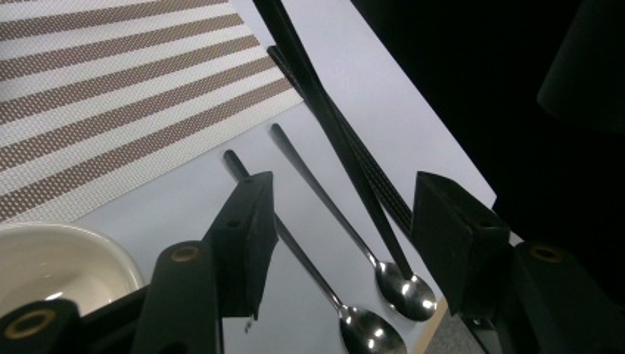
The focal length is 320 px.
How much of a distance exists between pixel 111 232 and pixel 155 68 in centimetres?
11.2

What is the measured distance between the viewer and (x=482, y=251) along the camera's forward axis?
71 millimetres

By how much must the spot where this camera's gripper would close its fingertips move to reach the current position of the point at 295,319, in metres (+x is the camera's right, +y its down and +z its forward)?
(-0.021, 0.082, 0.088)

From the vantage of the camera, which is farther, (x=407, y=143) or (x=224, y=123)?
(x=407, y=143)

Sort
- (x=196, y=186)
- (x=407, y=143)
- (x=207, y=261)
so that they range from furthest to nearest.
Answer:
1. (x=407, y=143)
2. (x=196, y=186)
3. (x=207, y=261)

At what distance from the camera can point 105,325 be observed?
0.061m

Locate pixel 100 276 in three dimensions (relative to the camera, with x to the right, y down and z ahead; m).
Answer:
(-0.099, 0.046, 0.147)

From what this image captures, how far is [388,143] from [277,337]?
199mm

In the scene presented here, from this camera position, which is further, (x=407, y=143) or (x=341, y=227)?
(x=407, y=143)

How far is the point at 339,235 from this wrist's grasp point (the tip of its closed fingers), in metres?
0.134

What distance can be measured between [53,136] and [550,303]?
0.217 m

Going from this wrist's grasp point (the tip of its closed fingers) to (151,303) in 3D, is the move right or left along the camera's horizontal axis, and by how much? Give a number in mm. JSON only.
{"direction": "left", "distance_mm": 38}

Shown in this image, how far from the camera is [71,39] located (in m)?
0.192

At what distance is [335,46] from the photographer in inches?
12.70

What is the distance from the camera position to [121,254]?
0.107 metres

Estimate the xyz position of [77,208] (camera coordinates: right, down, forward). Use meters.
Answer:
(-0.121, 0.016, 0.163)

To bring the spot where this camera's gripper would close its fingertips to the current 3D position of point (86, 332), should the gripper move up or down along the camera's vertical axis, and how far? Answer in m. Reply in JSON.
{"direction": "down", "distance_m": 0.021}

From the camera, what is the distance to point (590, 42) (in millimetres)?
74

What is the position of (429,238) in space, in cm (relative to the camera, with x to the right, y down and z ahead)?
(3.3, 1.8, 9.2)

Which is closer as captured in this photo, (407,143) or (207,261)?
(207,261)

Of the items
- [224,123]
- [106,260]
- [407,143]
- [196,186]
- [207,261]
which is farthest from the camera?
[407,143]

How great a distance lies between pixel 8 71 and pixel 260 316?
193mm

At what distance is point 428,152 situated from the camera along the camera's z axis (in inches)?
13.31

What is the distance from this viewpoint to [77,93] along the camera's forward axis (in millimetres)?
183

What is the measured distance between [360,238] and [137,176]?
0.529ft

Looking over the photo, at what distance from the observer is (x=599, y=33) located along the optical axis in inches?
2.89

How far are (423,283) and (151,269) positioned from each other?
0.192 m
